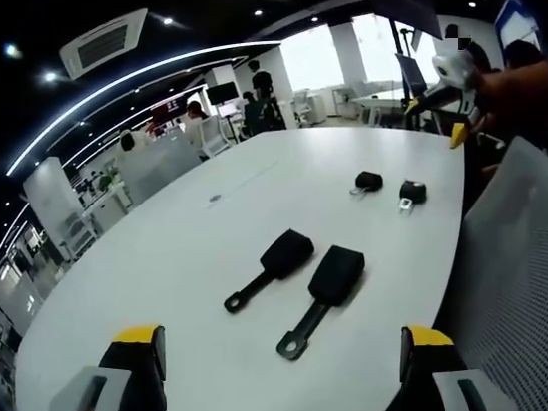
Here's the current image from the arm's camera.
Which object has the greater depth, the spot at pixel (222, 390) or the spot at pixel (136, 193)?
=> The spot at pixel (136, 193).
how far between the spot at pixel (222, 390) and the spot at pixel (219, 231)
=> 321 millimeters.
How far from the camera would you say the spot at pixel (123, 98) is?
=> 3926 millimeters.
